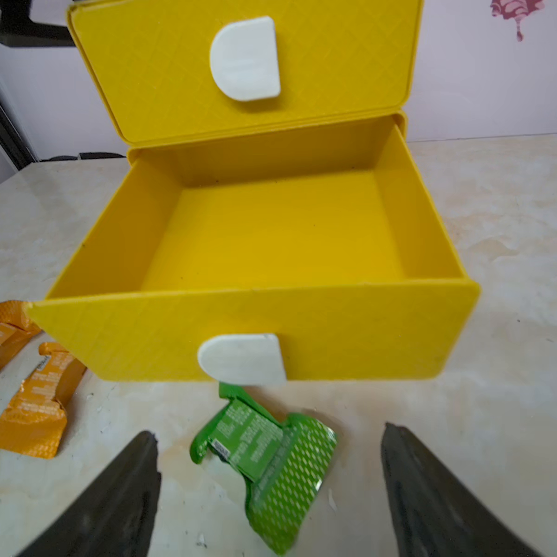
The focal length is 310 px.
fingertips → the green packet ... 11.6 cm
